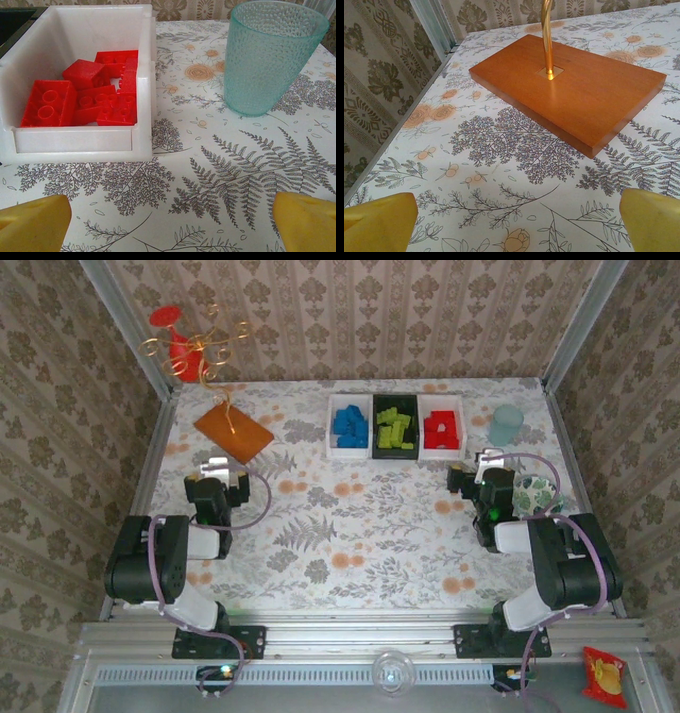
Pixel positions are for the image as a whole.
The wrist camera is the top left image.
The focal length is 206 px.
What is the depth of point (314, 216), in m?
0.069
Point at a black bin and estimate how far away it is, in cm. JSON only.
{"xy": [11, 24], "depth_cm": 24.2}
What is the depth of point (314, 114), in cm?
23.1
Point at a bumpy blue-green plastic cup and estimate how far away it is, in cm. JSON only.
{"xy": [271, 55], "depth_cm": 16.0}
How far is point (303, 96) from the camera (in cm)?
25.0
